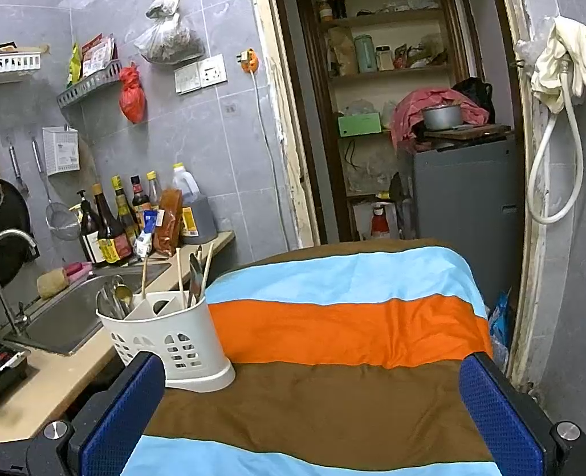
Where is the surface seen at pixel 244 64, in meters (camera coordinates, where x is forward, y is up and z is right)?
(0.892, 0.488, -0.140)

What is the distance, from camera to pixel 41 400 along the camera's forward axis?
43.8 cm

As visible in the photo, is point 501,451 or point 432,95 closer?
point 501,451

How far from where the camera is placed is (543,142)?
0.670 m

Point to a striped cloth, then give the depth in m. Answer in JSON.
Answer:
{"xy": [335, 413], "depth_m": 0.360}

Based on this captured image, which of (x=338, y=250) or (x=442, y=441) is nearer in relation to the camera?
(x=442, y=441)

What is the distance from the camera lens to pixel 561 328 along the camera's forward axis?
879 mm

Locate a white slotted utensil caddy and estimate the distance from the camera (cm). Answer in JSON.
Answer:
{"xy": [170, 339], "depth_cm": 41.3}

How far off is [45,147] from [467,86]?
6.534ft

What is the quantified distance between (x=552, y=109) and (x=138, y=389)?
3.064ft

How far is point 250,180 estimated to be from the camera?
1.042 meters

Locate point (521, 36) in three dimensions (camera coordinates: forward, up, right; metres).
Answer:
(0.686, 0.564, 0.612)

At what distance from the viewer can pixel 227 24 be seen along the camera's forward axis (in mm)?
876

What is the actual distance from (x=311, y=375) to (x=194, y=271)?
0.201 m

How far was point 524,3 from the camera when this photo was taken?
639mm

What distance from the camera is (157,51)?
2.820 ft

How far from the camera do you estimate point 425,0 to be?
5.525 feet

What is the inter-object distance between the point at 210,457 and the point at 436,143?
134.3cm

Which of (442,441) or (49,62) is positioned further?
(49,62)
